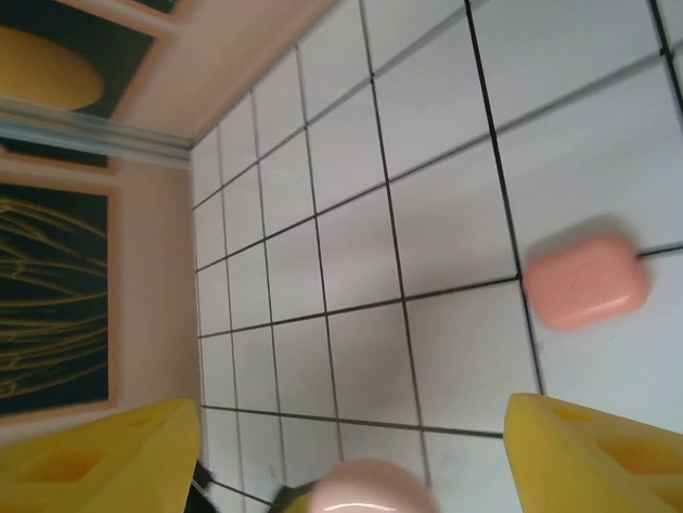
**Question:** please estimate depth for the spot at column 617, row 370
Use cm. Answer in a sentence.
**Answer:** It's roughly 23.1 cm from the lens.

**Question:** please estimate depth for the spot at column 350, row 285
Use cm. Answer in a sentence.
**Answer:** It's roughly 39.6 cm from the lens.

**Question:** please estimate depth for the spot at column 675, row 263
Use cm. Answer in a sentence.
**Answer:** It's roughly 21.4 cm from the lens.

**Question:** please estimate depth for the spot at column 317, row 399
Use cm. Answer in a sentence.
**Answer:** It's roughly 42.5 cm from the lens.

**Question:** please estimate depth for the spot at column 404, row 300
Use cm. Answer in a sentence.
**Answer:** It's roughly 34.8 cm from the lens.

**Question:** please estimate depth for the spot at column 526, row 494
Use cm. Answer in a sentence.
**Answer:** It's roughly 8.3 cm from the lens.

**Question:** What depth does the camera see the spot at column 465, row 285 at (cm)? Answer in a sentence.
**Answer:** It's roughly 30.5 cm from the lens.

